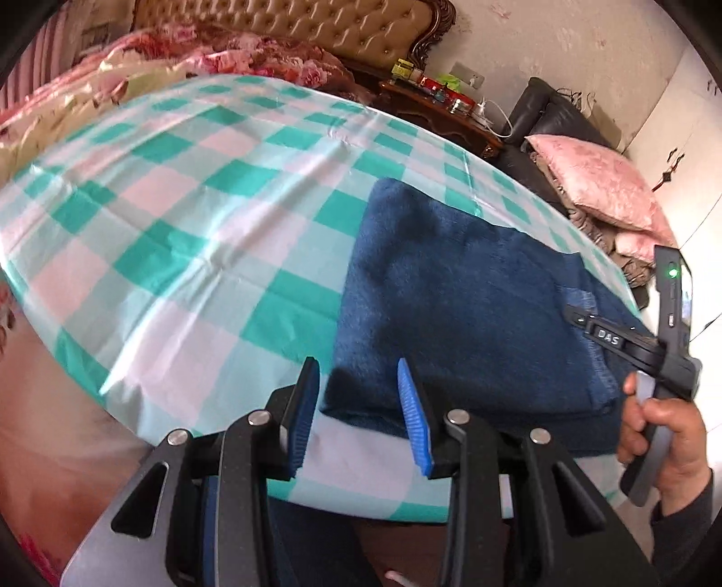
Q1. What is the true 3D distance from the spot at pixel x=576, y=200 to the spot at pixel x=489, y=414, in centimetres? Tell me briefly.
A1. Around 84.6 cm.

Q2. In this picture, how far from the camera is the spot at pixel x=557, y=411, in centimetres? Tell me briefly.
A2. 17.3 cm.

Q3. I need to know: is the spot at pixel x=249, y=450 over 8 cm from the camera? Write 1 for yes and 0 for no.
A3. 0

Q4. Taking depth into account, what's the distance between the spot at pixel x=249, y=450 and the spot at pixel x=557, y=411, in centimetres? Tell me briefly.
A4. Around 22.8 cm, point to point.

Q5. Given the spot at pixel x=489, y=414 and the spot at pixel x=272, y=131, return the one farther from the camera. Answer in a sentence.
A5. My answer is the spot at pixel x=272, y=131.

